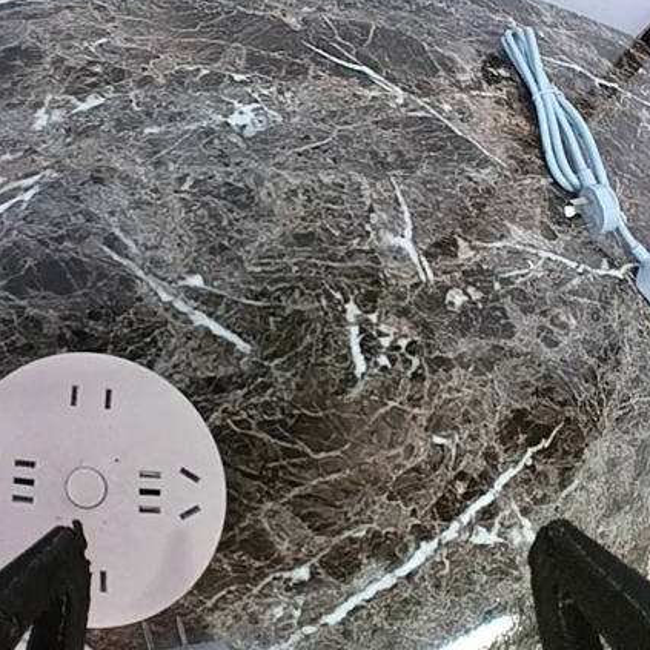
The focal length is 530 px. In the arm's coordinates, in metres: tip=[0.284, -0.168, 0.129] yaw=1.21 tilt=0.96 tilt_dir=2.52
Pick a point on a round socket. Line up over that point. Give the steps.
Round socket: at (89, 489)
Where the gripper would land: (214, 552)
Offset right in the picture ≈ -0.050 m
Offset up in the picture ≈ 0.019 m
Picture right, in the arm's axes = (cos(yaw), sin(yaw)) = (cos(1.21), sin(1.21)) = (0.353, 0.936)
Picture up, in the arm's axes = (-sin(yaw), cos(yaw)) = (-0.936, 0.353)
Move = offset right × picture right + offset up × picture up = -0.050 × (0.353, 0.936) + 0.019 × (-0.936, 0.353) = (-0.035, -0.040) m
Target = tip + move = (0.284, -0.168) + (-0.035, -0.040) = (0.249, -0.208) m
Distance to move = √((-0.035)² + (-0.040)²) = 0.053 m
Already lined up (within 0.02 m)? 0.053 ≥ 0.02, so no
